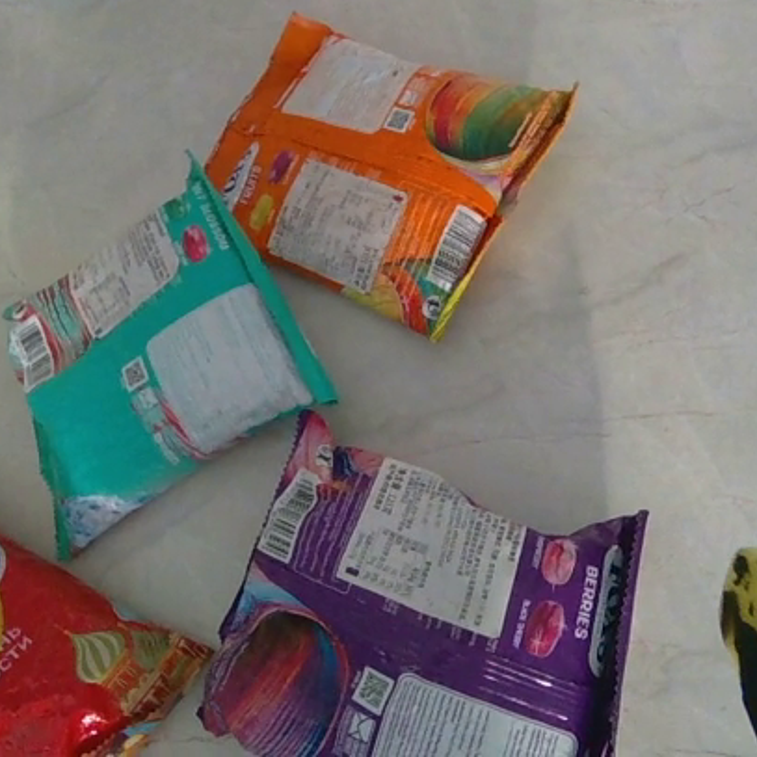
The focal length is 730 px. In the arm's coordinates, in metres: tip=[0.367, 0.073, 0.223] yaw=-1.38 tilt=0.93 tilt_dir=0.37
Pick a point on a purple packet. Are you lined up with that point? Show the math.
Purple packet: at (430, 609)
Where the gripper would land if lowered vertically: (478, 634)
Offset right in the picture ≈ -0.016 m
Offset up in the picture ≈ 0.009 m
Picture right, in the arm's axes = (cos(yaw), sin(yaw)) = (cos(-1.38), sin(-1.38)) = (0.190, -0.982)
Picture up, in the arm's axes = (-sin(yaw), cos(yaw)) = (0.982, 0.190)
Move = offset right · picture right + offset up · picture up = -0.016 · (0.190, -0.982) + 0.009 · (0.982, 0.190) = (0.006, 0.017) m
Goal = tip + move = (0.367, 0.073) + (0.006, 0.017) = (0.373, 0.090) m
Length of the move = √(0.006² + 0.017²) = 0.018 m
Lined up (within 0.02 m)? 0.018 < 0.02, so yes
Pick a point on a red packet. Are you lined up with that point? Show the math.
Red packet: at (58, 655)
Where the gripper would land if lowered vertically: (478, 634)
Offset right in the picture ≈ -0.159 m
Offset up in the picture ≈ -0.005 m
Picture right, in the arm's axes = (cos(yaw), sin(yaw)) = (cos(-1.38), sin(-1.38)) = (0.190, -0.982)
Picture up, in the arm's axes = (-sin(yaw), cos(yaw)) = (0.982, 0.190)
Move = offset right · picture right + offset up · picture up = -0.159 · (0.190, -0.982) + (-0.005) · (0.982, 0.190) = (-0.035, 0.155) m
Goal = tip + move = (0.367, 0.073) + (-0.035, 0.155) = (0.332, 0.228) m
Length of the move = √((-0.035)² + 0.155²) = 0.159 m
Lined up (within 0.02 m)? 0.159 ≥ 0.02, so no
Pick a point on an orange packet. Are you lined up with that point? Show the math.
Orange packet: at (384, 172)
Where the gripper would land if lowered vertically: (478, 634)
Offset right in the picture ≈ -0.025 m
Offset up in the picture ≈ 0.192 m
Picture right, in the arm's axes = (cos(yaw), sin(yaw)) = (cos(-1.38), sin(-1.38)) = (0.190, -0.982)
Picture up, in the arm's axes = (-sin(yaw), cos(yaw)) = (0.982, 0.190)
Move = offset right · picture right + offset up · picture up = -0.025 · (0.190, -0.982) + 0.192 · (0.982, 0.190) = (0.184, 0.061) m
Goal = tip + move = (0.367, 0.073) + (0.184, 0.061) = (0.551, 0.134) m
Length of the move = √(0.184² + 0.061²) = 0.194 m
Lined up (within 0.02 m)? 0.194 ≥ 0.02, so no
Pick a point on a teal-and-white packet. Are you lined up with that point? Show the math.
Teal-and-white packet: at (160, 358)
Where the gripper would land if lowered vertically: (478, 634)
Offset right in the picture ≈ -0.126 m
Offset up in the picture ≈ 0.112 m
Picture right, in the arm's axes = (cos(yaw), sin(yaw)) = (cos(-1.38), sin(-1.38)) = (0.190, -0.982)
Picture up, in the arm's axes = (-sin(yaw), cos(yaw)) = (0.982, 0.190)
Move = offset right · picture right + offset up · picture up = -0.126 · (0.190, -0.982) + 0.112 · (0.982, 0.190) = (0.086, 0.145) m
Goal = tip + move = (0.367, 0.073) + (0.086, 0.145) = (0.453, 0.218) m
Length of the move = √(0.086² + 0.145²) = 0.169 m
Lined up (within 0.02 m)? 0.169 ≥ 0.02, so no
